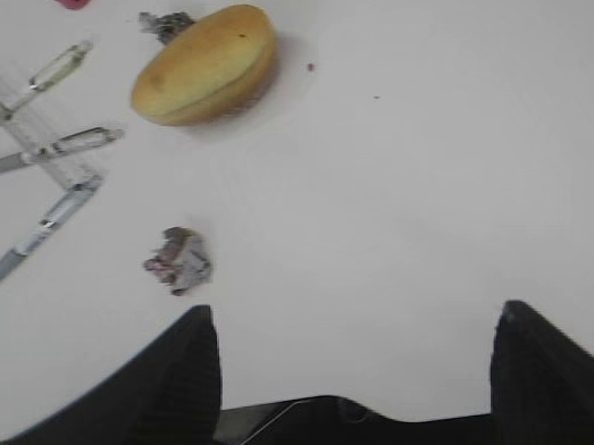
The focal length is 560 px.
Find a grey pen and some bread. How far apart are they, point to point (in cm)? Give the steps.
Grey pen: pixel (78, 194), depth ≈ 45.2 cm
Bread: pixel (217, 65), depth ≈ 37.8 cm
Offset in the image plane ≈ 15.6 cm
Depth offset = 45.2 − 37.8 = 7.4 cm
Distance = √(offset in the image plane² + depth offset²) = √(15.6² + 7.4²) = 17.3 cm
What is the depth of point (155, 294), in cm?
43.1
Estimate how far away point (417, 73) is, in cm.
40.0
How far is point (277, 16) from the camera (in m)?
0.440
